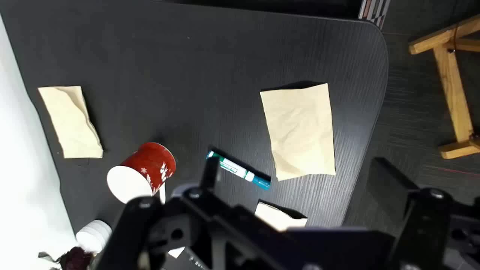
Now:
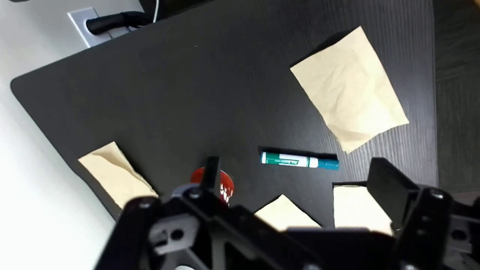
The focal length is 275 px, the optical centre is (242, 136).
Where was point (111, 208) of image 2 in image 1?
[52, 143]
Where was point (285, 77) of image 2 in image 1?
[254, 97]
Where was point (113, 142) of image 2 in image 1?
[79, 86]
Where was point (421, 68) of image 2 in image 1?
[359, 136]
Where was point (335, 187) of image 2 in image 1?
[259, 203]
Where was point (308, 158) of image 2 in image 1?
[246, 171]
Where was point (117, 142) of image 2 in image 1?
[83, 88]
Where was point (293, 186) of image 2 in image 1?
[226, 189]
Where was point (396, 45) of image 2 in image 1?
[348, 110]
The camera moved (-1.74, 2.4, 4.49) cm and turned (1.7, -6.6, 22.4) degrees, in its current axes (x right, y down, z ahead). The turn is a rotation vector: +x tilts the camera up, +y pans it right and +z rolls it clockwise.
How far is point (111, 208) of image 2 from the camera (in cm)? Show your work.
Same point in image 1: (52, 143)
Lens distortion: small
Corrected for the turn = (52, 143) rotated by (-1.7, 6.6, -22.4) degrees = (111, 212)
Disparity in y = 212 − 208 = 4 px, too small to triangulate
Depth by eye ≈ 65.4 cm
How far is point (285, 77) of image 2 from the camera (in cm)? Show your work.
Same point in image 1: (254, 97)
Lens distortion: small
Corrected for the turn = (254, 97) rotated by (-1.7, 6.6, -22.4) degrees = (271, 97)
Disparity in y = 97 − 77 = 20 px
Pixels from centre = 97 − 136 = -39 px
Depth = (focal length × move down − pixels from centre × move ahead) / disparity = (275 × 2.4 − (-39) × 4.49) / 20 = (660 − (-175.11)) / 20 = 835.11 / 20 = 41.8 cm
